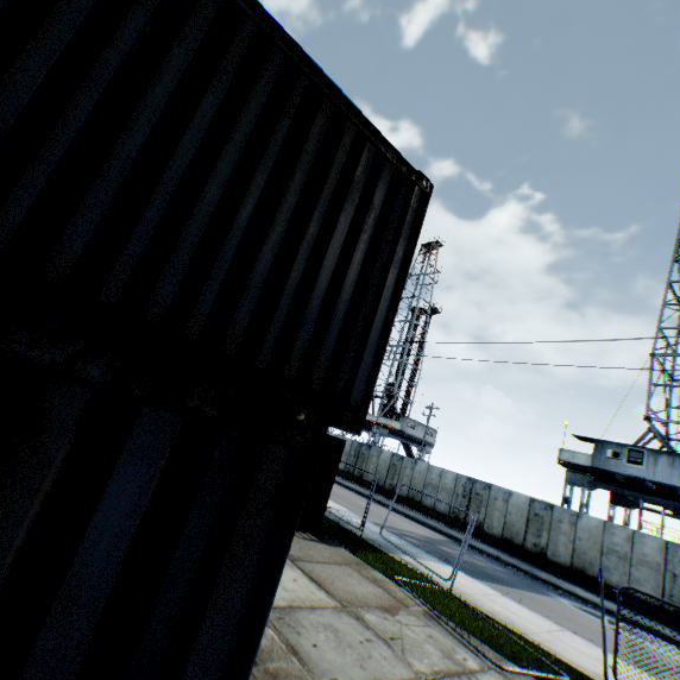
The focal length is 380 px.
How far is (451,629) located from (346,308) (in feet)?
26.9

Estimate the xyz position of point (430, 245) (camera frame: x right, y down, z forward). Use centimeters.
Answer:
(1403, -1479, 5892)

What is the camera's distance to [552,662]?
849cm

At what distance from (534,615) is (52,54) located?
1544 centimetres

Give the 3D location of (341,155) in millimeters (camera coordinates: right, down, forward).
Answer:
(14, -1807, 3654)

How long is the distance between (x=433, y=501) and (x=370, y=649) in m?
22.8

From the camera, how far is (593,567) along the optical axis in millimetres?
19695

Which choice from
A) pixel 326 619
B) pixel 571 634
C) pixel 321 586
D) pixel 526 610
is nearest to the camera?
pixel 326 619

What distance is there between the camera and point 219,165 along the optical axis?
9.46 ft

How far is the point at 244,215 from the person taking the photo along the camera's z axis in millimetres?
3019

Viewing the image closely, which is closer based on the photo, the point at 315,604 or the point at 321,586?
the point at 315,604

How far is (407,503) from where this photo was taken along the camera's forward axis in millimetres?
28634

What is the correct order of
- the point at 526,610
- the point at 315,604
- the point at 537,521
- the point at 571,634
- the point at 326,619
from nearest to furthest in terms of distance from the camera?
the point at 326,619 → the point at 315,604 → the point at 571,634 → the point at 526,610 → the point at 537,521

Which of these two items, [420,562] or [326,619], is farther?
[420,562]

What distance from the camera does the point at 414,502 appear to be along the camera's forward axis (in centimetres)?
2829

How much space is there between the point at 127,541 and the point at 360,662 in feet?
20.4

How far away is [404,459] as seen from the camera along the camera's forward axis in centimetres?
3035

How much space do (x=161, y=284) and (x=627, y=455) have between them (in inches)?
1132

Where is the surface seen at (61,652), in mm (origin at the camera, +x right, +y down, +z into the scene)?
(-824, 918, 1130)

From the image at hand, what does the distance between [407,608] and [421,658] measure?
2.10 m

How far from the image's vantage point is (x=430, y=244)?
58200 mm

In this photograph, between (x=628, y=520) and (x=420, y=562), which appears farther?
(x=628, y=520)

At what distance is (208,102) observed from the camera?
2825 millimetres
